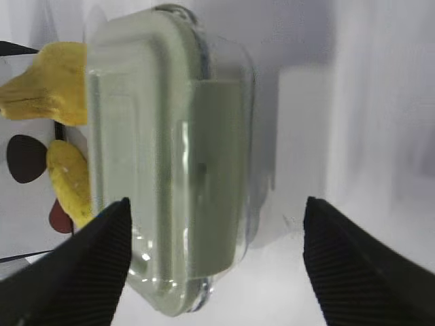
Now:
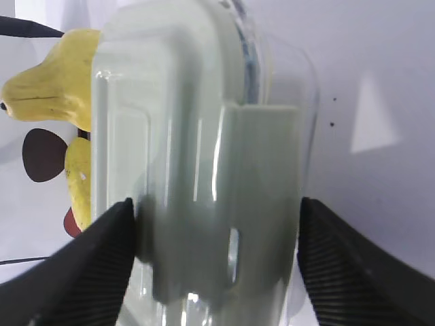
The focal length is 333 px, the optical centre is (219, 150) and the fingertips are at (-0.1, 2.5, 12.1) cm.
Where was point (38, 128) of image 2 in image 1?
[19, 134]
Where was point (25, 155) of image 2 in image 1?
[9, 159]
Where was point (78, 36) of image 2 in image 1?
[55, 47]
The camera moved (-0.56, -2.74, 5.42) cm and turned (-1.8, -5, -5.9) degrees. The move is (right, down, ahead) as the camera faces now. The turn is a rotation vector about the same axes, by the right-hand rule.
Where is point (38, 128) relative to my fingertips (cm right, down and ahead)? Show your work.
Match in image 1: (19, 134)
Lens distortion: small
Corrected for the turn = (19, 134) rotated by (1.8, 5, 5.9) degrees = (59, 106)
Shift in y = 106 − 128 = -22 px
Pixels from centre = 106 − 150 = -44 px
Depth = (focal length × move down − pixels from centre × move ahead) / shift = (333 × (-2.74) − (-44) × 5.42) / (-22) = (-912.42 − (-238.48)) / (-22) = -673.94 / (-22) = 30.6 cm
Right of the camera ≈ -16.4 cm
Down from the camera ≈ -2.1 cm
From the fingertips = (right, down, depth) − fingertips = (-16.4, -2.1, 30.6) − (-0.1, 2.5, 12.1) = (-16.3, -4.6, 18.5) cm
If I closed now, would that point be between the fingertips? no
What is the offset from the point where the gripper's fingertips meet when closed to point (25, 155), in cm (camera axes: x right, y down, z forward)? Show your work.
Match in image 1: (9, 159)
Lens distortion: small
Corrected for the turn = (9, 159) rotated by (1.8, 5, 5.9) degrees = (48, 129)
Shift in y = 129 − 155 = -26 px
Pixels from centre = 129 − 150 = -21 px
Depth = (focal length × move down − pixels from centre × move ahead) / shift = (333 × (-2.74) − (-21) × 5.42) / (-26) = (-912.42 − (-113.82)) / (-26) = -798.6 / (-26) = 30.7 cm
Right of the camera ≈ -17.7 cm
Down from the camera ≈ 0.4 cm
From the fingertips = (right, down, depth) − fingertips = (-17.7, 0.4, 30.7) − (-0.1, 2.5, 12.1) = (-17.6, -2.1, 18.6) cm
If I closed now, would that point be between the fingertips? no
